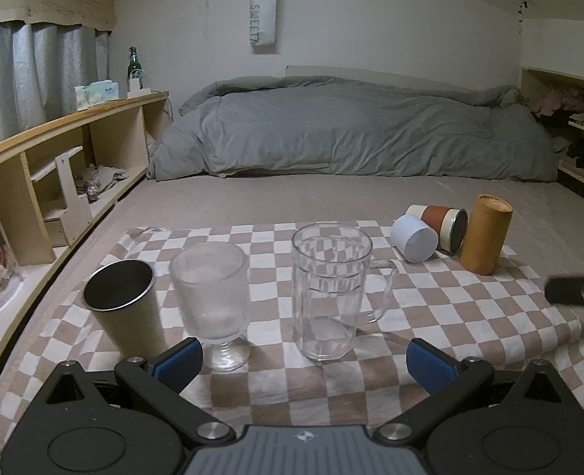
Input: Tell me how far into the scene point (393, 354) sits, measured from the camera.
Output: 32 cm or so.
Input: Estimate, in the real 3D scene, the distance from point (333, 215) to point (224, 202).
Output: 31 cm
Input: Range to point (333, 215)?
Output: It's 82 cm away.
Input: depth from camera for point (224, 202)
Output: Approximately 88 cm.
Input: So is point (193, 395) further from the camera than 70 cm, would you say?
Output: no
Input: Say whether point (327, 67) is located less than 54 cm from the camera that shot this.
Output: no
